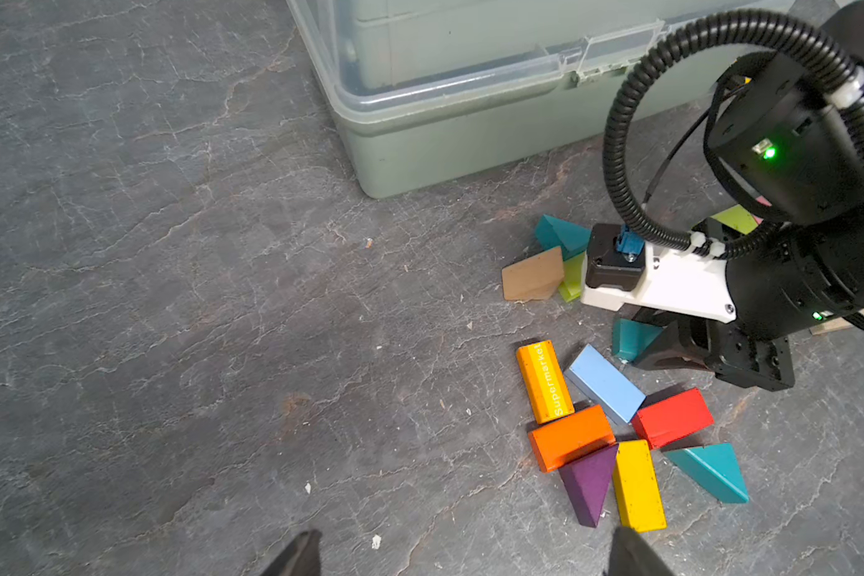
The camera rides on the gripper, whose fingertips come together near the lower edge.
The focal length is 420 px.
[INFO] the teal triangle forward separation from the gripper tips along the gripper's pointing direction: 17 centimeters
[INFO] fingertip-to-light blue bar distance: 26 centimeters
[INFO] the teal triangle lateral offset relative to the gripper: right 18 centimeters
